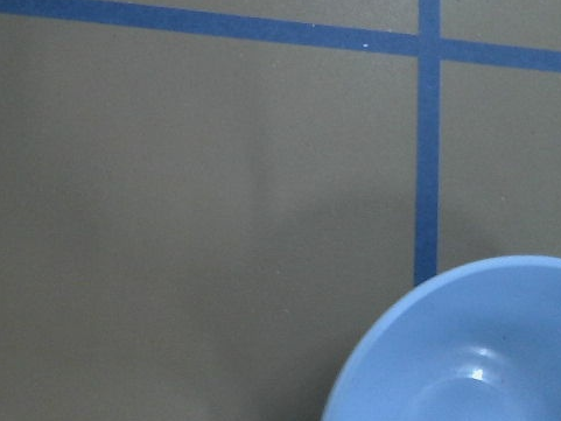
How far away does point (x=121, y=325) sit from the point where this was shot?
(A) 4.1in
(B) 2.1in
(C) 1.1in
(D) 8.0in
(D) 8.0in
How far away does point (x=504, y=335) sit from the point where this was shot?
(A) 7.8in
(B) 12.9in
(A) 7.8in
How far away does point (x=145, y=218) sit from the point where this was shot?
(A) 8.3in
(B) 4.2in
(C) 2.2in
(A) 8.3in
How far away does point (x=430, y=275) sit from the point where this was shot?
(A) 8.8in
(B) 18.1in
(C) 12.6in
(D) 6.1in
(A) 8.8in
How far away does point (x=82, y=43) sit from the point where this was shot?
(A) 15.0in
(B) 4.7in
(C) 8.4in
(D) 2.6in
(C) 8.4in
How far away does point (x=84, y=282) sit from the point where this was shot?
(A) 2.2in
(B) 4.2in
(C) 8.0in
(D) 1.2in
(C) 8.0in
